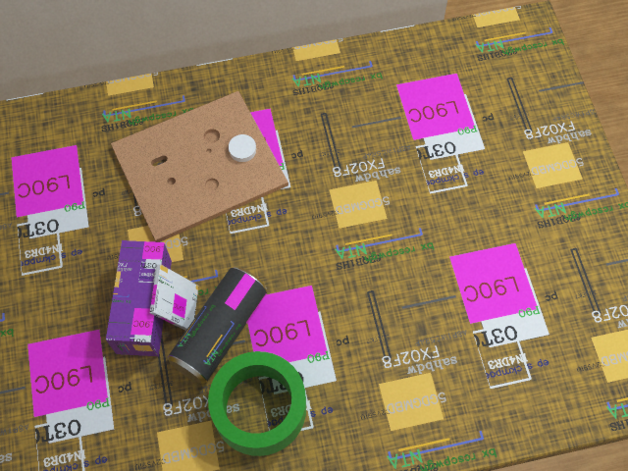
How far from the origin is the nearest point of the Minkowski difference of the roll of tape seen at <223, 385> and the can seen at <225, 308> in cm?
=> 1.0
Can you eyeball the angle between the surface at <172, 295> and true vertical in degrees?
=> 30
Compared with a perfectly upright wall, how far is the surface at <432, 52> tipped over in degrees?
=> 90
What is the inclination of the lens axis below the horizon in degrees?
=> 66
